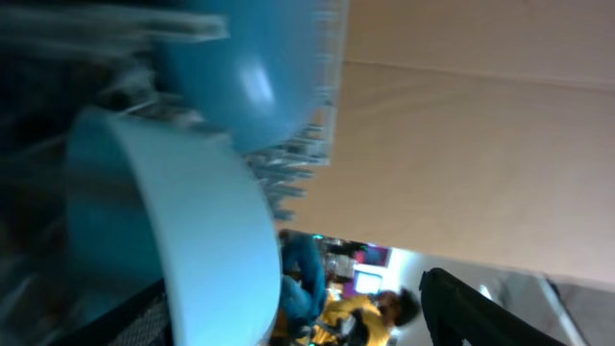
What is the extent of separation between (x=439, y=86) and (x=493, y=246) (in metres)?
0.382

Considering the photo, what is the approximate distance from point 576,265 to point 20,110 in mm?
906

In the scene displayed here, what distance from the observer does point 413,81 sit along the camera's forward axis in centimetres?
56.4

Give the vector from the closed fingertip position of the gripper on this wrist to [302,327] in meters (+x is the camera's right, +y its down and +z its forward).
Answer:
(-0.039, 0.777, 1.539)

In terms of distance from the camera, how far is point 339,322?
65.45 inches

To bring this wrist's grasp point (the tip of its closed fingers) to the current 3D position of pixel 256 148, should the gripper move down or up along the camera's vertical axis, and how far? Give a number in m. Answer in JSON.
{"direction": "up", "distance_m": 0.051}

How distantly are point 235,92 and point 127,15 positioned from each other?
5.7 cm

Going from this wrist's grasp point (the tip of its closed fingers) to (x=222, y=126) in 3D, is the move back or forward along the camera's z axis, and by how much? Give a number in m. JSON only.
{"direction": "forward", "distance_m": 0.086}

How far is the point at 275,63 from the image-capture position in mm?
172

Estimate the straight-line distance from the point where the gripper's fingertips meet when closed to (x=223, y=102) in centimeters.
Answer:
11.2

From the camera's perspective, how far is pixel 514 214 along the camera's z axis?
640 millimetres

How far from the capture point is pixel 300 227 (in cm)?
77.5

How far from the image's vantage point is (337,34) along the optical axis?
46.2 centimetres

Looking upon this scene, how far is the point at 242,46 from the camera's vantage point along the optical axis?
0.499ft

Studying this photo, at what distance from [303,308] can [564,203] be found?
4.524ft

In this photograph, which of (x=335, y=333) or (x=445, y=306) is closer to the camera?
(x=445, y=306)

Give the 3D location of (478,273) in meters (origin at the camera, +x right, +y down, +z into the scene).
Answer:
(2.113, 1.260, 3.890)

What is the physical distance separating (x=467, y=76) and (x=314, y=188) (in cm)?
37.6

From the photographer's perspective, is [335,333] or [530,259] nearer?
[530,259]

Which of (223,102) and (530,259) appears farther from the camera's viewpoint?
(530,259)

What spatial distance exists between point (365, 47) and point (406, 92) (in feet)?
0.366

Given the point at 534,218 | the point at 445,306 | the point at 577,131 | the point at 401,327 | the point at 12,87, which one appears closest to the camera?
the point at 445,306

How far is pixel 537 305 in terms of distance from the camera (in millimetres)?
3285

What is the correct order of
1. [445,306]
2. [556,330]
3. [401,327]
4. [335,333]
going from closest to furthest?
[445,306], [335,333], [401,327], [556,330]

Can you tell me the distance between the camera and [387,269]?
10.515 feet

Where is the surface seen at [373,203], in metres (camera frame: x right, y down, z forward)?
(0.142, 0.068, 0.700)

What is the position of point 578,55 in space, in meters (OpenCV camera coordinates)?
(0.429, -0.189, 0.494)
